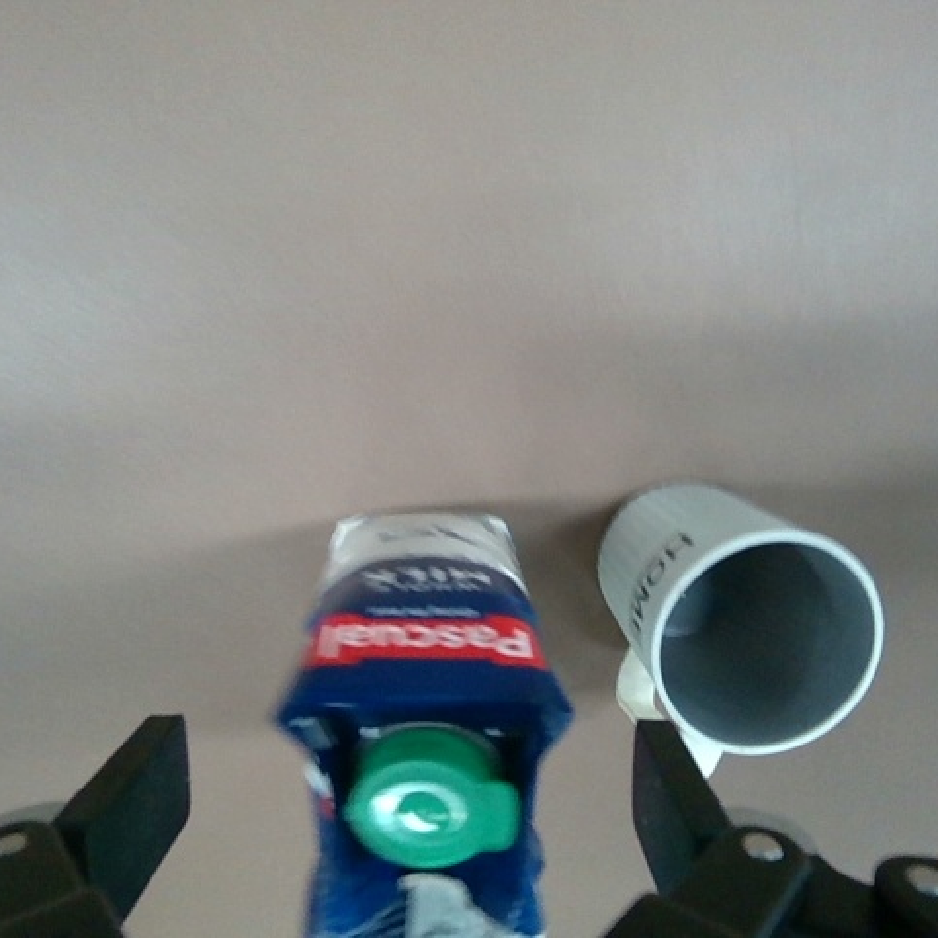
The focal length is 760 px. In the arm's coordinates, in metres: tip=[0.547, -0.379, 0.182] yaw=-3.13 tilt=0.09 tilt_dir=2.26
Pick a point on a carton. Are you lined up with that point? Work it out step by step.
Carton: pixel (423, 753)
Where the gripper would land: (410, 763)
Error right in the image ≈ 0.003 m
Error up in the image ≈ 0.006 m
Image right, in the arm's axes = (cos(yaw), sin(yaw)) = (cos(-3.13), sin(-3.13)) = (-1.000, -0.012)
Image up, in the arm's axes = (-sin(yaw), cos(yaw)) = (0.012, -1.000)
Move = error right × image right + error up × image up = 0.003 × (-1.000, -0.012) + 0.006 × (0.012, -1.000) = (-0.003, -0.006) m
New position = tip + move = (0.547, -0.379) + (-0.003, -0.006) = (0.544, -0.385) m
Length of the move = √((-0.003)² + (-0.006)²) = 0.007 m
Lined up (within 0.02 m)? 0.007 < 0.02, so yes
